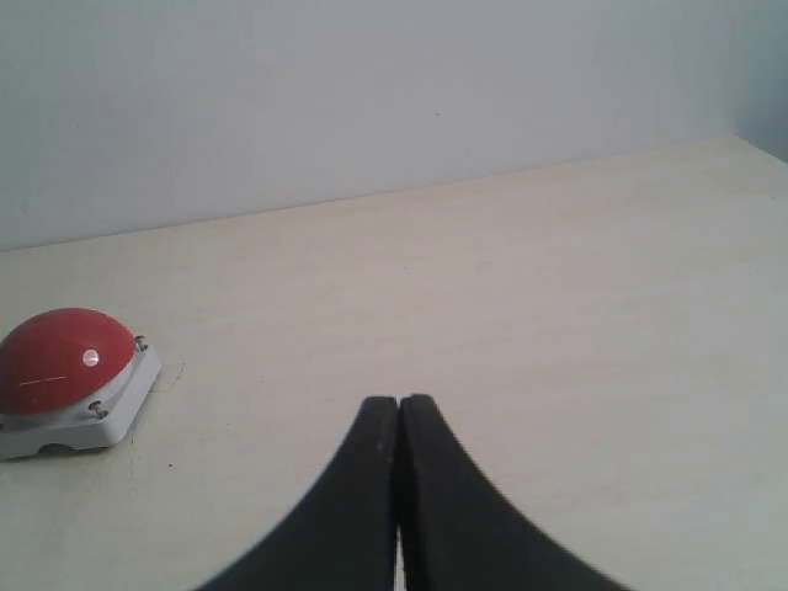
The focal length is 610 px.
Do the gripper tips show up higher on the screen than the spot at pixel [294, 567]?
yes

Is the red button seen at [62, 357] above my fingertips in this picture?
yes

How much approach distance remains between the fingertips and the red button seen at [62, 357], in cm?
23.8 cm

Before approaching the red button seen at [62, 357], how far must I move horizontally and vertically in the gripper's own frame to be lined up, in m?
left 0.203 m and down 0.110 m

